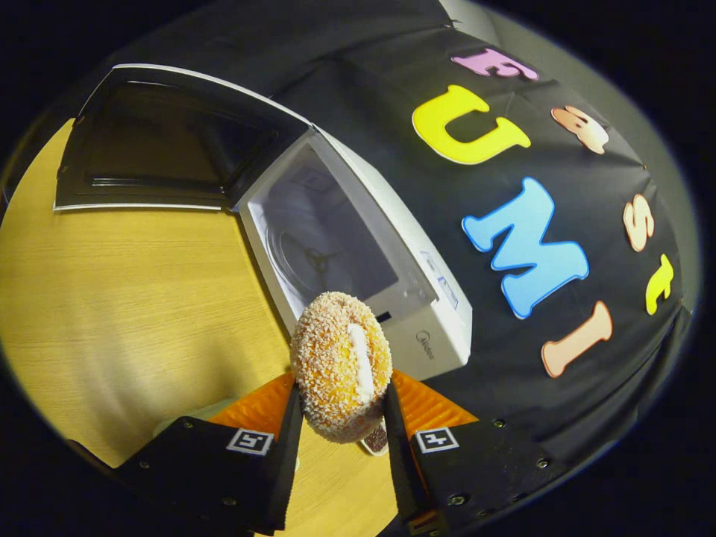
<question>Farther one, the dark-windowed door at (161,142) or the surface at (357,333)?
(A) the dark-windowed door at (161,142)
(B) the surface at (357,333)</question>
<answer>A</answer>
<question>Can you tell how far the surface at (403,100) is from the camera?
(A) 109.8 cm
(B) 55.6 cm
(C) 28.2 cm</question>
<answer>B</answer>
<question>Estimate the distance from the camera to the surface at (189,282).
(A) 15.1 cm
(B) 26.1 cm</question>
<answer>B</answer>
<question>What depth does the camera see the surface at (312,199) at?
(A) 24.6 cm
(B) 49.2 cm
(C) 6.2 cm
(D) 12.3 cm</question>
<answer>B</answer>
<question>Please identify which of the surface at (215,119) and the surface at (372,156) is nearest the camera.
(A) the surface at (215,119)
(B) the surface at (372,156)</question>
<answer>A</answer>
